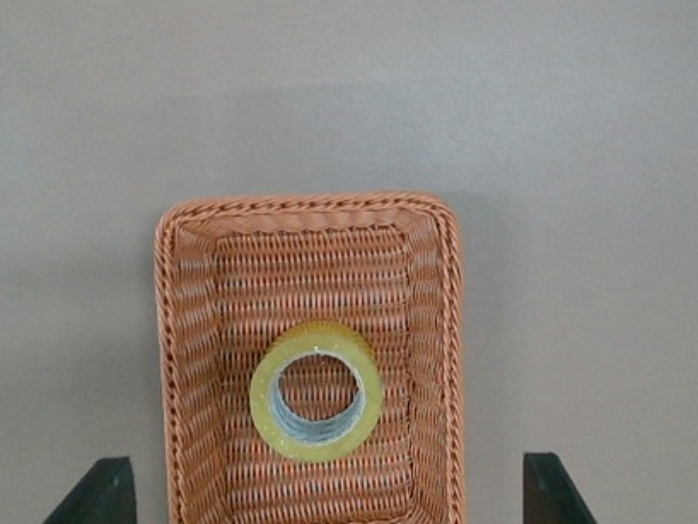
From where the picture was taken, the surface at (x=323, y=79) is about 56.9 centimetres away.
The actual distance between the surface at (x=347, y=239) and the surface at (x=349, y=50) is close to 16.5 centimetres.
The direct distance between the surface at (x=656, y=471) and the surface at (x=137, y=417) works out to 48.0 centimetres.
